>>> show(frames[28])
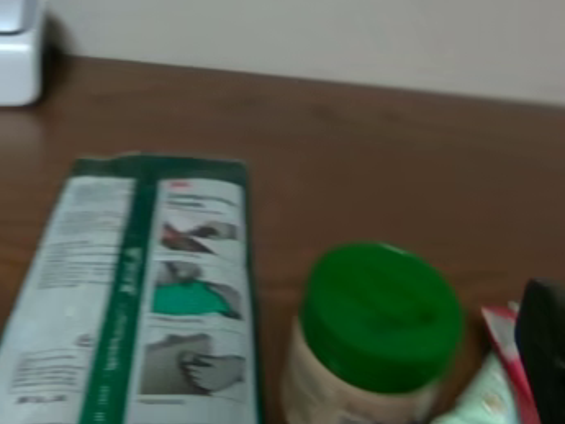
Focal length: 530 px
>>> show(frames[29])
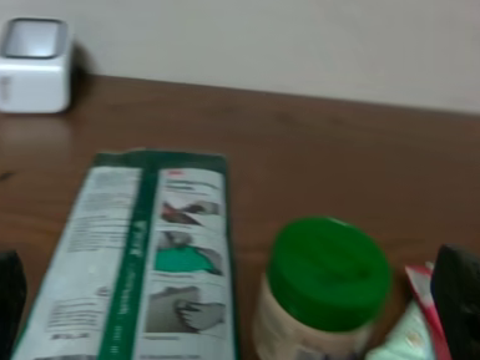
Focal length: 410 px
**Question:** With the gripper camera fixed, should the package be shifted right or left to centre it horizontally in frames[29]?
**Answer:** right

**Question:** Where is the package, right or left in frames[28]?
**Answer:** left

